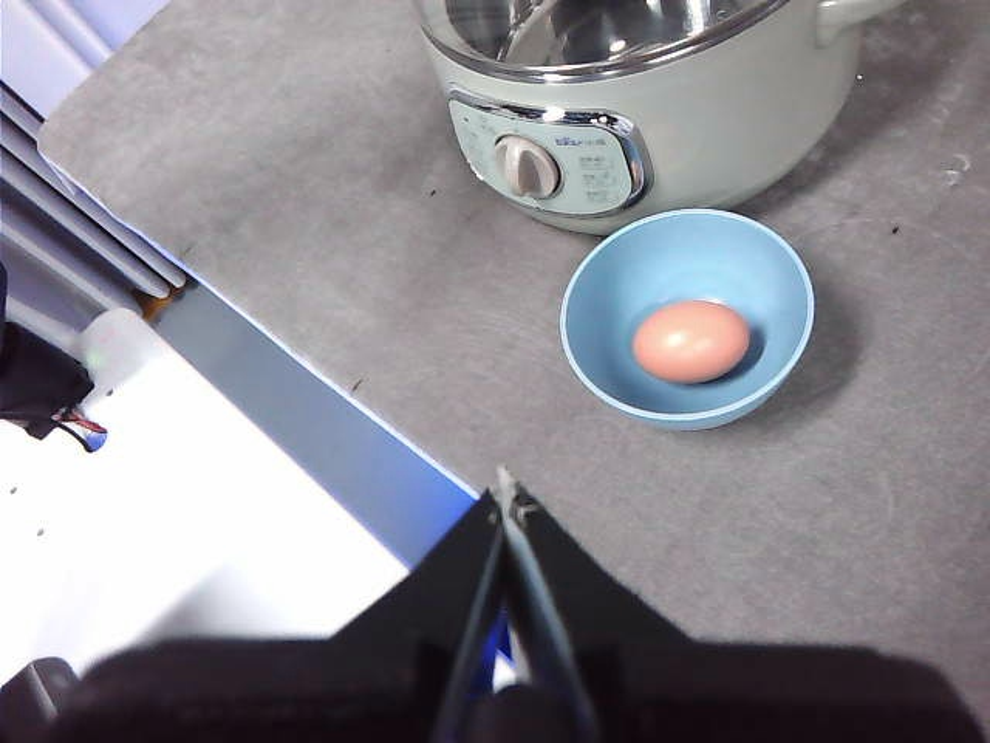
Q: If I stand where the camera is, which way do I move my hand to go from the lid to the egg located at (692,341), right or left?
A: right
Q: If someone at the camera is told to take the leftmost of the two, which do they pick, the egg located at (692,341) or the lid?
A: the lid
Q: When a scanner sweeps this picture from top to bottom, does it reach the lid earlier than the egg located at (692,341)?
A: yes
